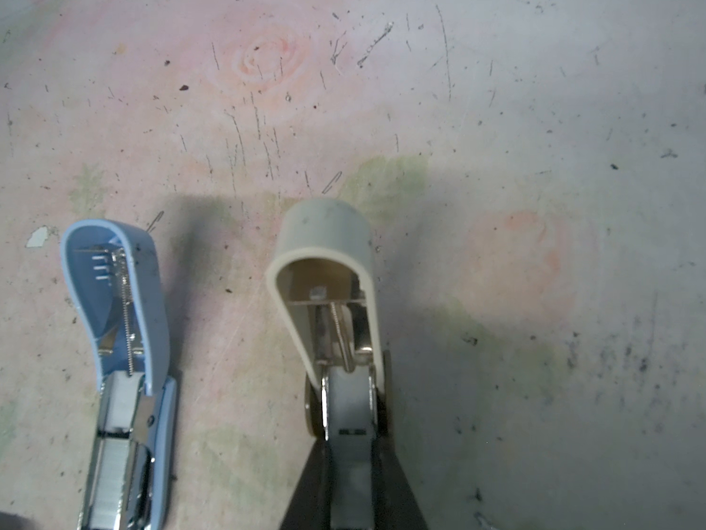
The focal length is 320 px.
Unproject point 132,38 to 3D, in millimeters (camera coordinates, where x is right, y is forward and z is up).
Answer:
(-124, 180, 119)

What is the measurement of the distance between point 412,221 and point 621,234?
0.256 ft

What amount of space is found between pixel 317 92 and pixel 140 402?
0.473 ft

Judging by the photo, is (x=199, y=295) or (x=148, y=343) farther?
(x=199, y=295)

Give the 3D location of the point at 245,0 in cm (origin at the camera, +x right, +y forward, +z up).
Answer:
(-5.8, 17.6, 13.5)

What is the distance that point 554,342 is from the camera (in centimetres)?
11.7

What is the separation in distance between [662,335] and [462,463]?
82 millimetres

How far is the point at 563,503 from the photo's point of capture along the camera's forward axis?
0.105 m

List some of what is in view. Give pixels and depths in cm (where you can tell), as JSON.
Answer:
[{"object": "staples", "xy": [347, 402], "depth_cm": 9.4}, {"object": "beige stapler", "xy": [328, 240]}]

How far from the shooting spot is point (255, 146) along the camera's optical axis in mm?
153

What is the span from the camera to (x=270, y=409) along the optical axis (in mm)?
123

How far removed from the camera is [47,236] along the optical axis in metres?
0.155

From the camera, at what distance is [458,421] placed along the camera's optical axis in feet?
0.374

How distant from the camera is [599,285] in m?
0.120

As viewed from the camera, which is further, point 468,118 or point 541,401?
point 468,118

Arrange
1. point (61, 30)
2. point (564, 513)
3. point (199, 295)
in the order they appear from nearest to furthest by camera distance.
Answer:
point (564, 513), point (199, 295), point (61, 30)

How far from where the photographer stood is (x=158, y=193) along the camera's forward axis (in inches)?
6.03

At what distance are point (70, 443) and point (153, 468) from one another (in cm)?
4.5
